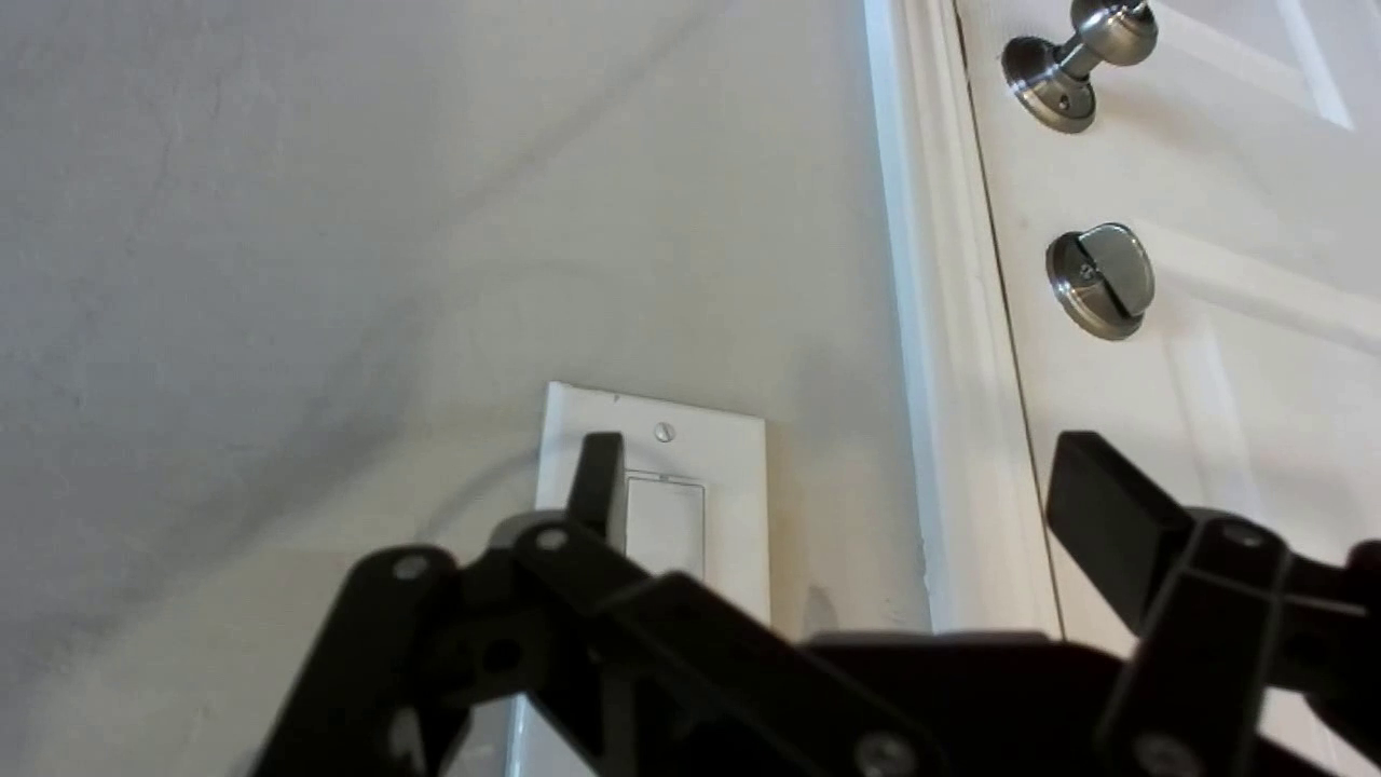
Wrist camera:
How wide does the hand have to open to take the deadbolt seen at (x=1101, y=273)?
~4.7 centimeters
